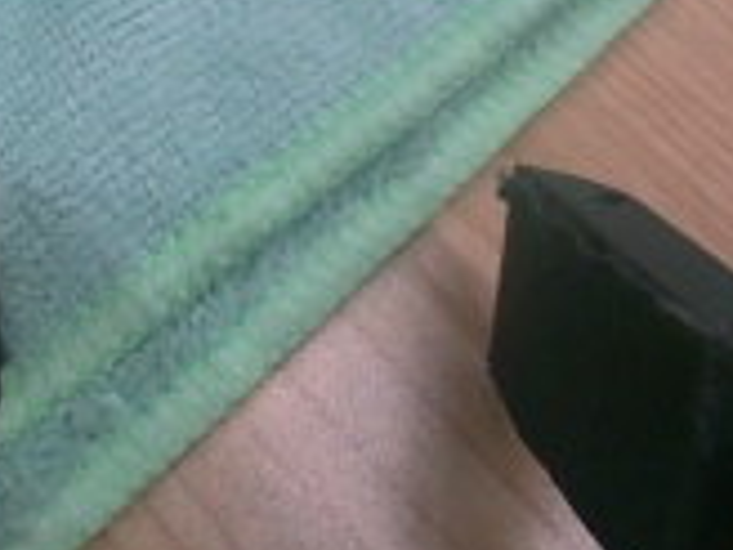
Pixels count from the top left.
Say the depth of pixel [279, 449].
That's 10.6 centimeters.
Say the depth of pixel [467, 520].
That's 10.8 centimeters.
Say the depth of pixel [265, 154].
That's 11.1 centimeters.
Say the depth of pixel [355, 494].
That's 10.7 centimeters.
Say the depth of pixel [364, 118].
That's 11.3 centimeters.
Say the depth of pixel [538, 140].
That's 12.6 centimeters.
